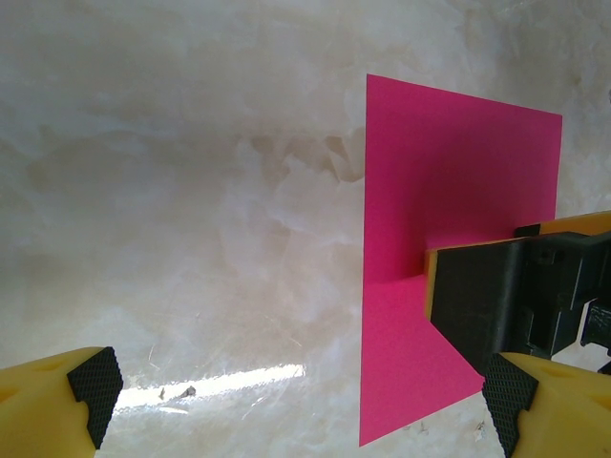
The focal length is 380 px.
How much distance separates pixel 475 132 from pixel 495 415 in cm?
17.8

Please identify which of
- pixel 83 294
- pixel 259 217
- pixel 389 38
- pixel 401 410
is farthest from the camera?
pixel 401 410

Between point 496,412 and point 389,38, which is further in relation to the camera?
point 389,38

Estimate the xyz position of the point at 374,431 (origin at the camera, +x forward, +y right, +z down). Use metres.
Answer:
(0.203, 0.041, 0.108)

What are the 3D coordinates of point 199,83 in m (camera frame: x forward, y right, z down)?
(0.136, -0.037, -0.054)

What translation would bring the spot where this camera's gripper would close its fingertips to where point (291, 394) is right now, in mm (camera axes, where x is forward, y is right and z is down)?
(78, -4, 40)

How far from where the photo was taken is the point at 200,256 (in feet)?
0.469

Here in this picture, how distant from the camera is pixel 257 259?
0.156m

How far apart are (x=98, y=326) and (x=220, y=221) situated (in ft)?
0.182

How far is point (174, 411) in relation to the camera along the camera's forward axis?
0.144 metres

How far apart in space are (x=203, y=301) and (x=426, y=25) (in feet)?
0.578

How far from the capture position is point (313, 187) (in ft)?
0.547

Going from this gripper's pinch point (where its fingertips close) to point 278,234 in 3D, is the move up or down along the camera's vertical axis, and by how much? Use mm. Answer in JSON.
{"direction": "up", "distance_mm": 33}

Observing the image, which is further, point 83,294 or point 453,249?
point 453,249

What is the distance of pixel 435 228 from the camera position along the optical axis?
0.212 metres

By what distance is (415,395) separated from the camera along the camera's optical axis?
8.59 inches

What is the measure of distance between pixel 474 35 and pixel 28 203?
234 millimetres

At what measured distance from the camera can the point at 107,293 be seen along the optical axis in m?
0.127

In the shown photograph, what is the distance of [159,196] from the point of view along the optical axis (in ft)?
0.437

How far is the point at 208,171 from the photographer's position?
0.142 metres

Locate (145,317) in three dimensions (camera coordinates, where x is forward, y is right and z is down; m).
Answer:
(0.135, -0.055, 0.031)

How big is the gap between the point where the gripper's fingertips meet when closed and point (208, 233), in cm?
7.0

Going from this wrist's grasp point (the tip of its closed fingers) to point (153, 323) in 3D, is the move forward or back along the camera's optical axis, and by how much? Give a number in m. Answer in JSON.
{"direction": "forward", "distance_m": 0.043}

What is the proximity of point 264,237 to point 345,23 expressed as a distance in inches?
4.03

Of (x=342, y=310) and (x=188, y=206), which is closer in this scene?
(x=188, y=206)

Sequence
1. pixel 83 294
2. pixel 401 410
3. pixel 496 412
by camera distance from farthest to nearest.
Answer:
pixel 401 410 > pixel 83 294 > pixel 496 412

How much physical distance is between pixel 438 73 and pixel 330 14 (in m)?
0.073
